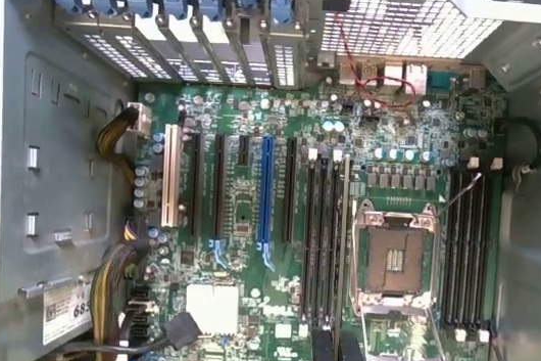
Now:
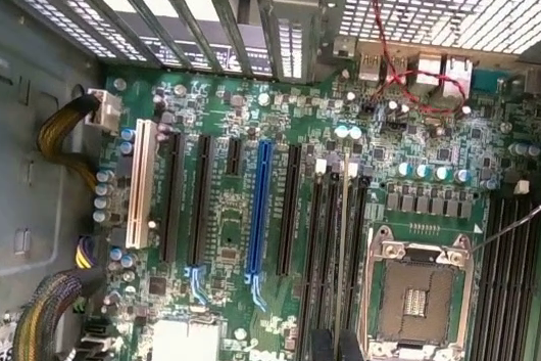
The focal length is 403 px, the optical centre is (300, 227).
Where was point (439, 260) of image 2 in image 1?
[412, 225]
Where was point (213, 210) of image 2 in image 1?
[229, 194]
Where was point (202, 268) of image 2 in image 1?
[222, 241]
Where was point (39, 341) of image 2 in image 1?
[108, 291]
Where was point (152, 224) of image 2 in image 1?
[181, 207]
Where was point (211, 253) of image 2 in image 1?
[229, 228]
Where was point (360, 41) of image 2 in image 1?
[338, 55]
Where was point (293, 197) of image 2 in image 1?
[292, 181]
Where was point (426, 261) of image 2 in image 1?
[401, 226]
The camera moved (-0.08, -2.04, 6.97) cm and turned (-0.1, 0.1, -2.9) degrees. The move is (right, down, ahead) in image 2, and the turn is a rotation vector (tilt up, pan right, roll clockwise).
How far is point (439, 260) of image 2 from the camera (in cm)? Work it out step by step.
Match in image 1: (412, 225)
Lens distortion: small
Corrected for the turn = (412, 225) rotated by (0.1, -0.1, 2.9) degrees = (411, 230)
Shift in y = 230 - 260 = -30 px
Pixels from centre = 230 - 227 = 3 px
Depth = (focal length · move down - pixels from centre · move ahead) / shift = (403 · (-2.04) - 3 · 6.97) / (-30) = (-822.12 - 20.91) / (-30) = -843.03 / (-30) = 28.1 cm
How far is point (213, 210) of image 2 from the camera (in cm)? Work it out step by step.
Match in image 1: (229, 194)
Lens distortion: small
Corrected for the turn = (229, 194) rotated by (0.1, -0.1, 2.9) degrees = (230, 190)
Shift in y = 190 - 210 = -20 px
Pixels from centre = 190 - 227 = -37 px
Depth = (focal length · move down - pixels from centre · move ahead) / shift = (403 · (-2.04) - (-37) · 6.97) / (-20) = (-822.12 - (-257.89)) / (-20) = -564.23 / (-20) = 28.2 cm
